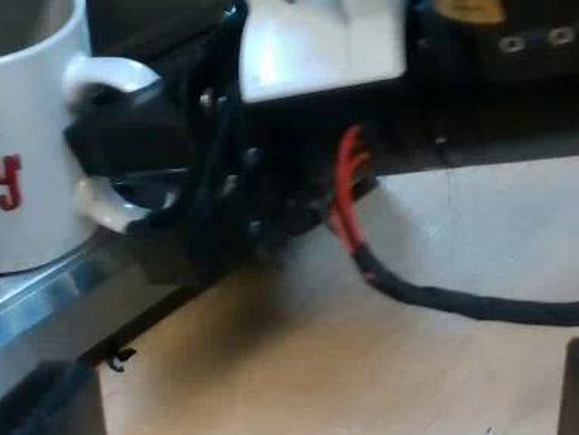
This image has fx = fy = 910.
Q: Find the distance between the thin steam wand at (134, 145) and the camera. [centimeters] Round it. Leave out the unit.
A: Thin steam wand not found
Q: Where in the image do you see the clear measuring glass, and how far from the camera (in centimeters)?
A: No clear measuring glass in view
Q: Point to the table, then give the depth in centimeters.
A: (487, 385), 40 centimetres
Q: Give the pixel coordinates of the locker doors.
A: Not found
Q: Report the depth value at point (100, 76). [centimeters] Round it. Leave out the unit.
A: 32
